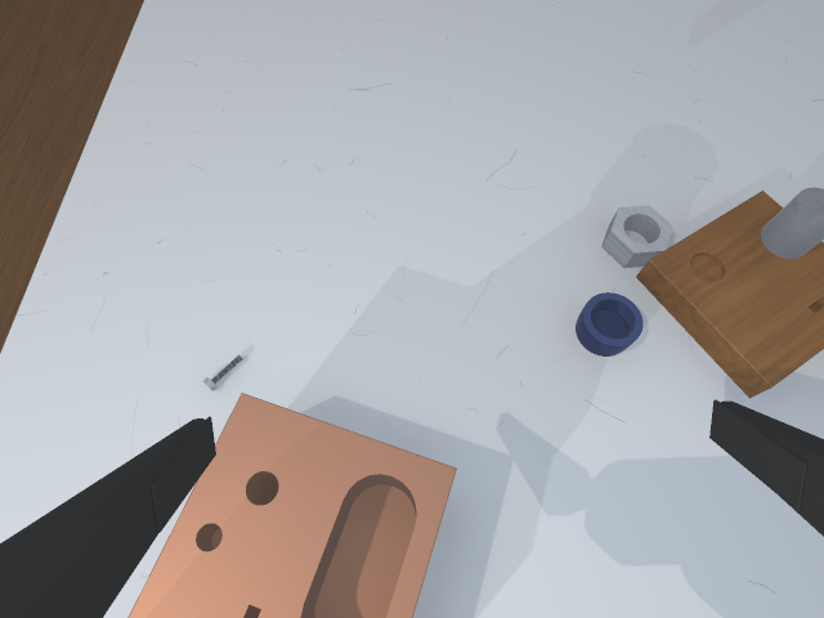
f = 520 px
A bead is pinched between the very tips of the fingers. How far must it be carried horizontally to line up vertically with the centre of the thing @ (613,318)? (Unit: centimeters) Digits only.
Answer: 13
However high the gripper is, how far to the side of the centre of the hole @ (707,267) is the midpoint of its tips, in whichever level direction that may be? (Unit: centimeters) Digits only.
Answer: 20
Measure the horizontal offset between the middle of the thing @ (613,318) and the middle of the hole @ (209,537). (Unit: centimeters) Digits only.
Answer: 21
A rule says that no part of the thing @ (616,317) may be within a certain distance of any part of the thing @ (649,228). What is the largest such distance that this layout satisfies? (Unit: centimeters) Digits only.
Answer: 3
